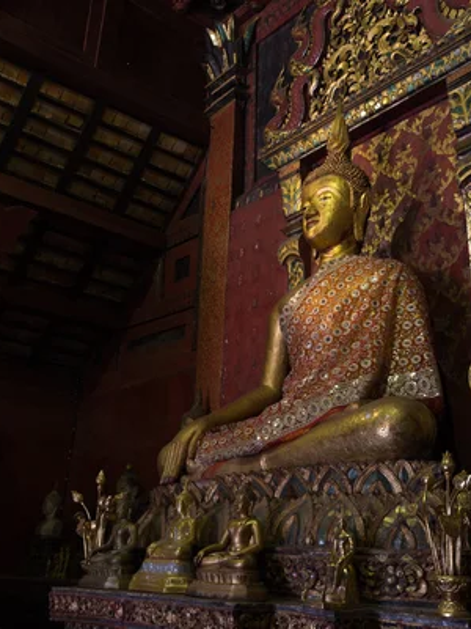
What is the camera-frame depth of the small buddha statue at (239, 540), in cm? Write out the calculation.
Edges: (243, 487), (243, 601)
Actual size across the line of sight ≈ 36.2 cm
Size in pixels = 601 − 487 = 114 px
Focal length ≈ 710 px
Distance = focal length × actual size ÷ size in pixels = 710 × 36.2 ÷ 114 = 225.5 cm
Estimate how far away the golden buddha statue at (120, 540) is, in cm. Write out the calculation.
Edges: (127, 492), (81, 586)
Actual size across the line of sight ≈ 40.4 cm
Size in pixels = √((127 − 81)² + (586 − 492)²) = 105 px
Distance = focal length × actual size ÷ size in pixels = 710 × 40.4 ÷ 105 = 273.2 cm
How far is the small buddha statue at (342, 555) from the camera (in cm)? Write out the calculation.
Edges: (341, 514), (340, 607)
Actual size across the line of sight ≈ 25.6 cm
Size in pixels = √((341 − 340)² + (607 − 514)²) = 93 px
Distance = focal length × actual size ÷ size in pixels = 710 × 25.6 ÷ 93 = 195.4 cm
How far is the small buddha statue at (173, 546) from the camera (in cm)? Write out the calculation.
Edges: (191, 486), (136, 591)
Actual size across the line of sight ≈ 41.6 cm
Size in pixels = √((191 − 136)² + (591 − 486)²) = 119 px
Distance = focal length × actual size ÷ size in pixels = 710 × 41.6 ÷ 119 = 248.2 cm
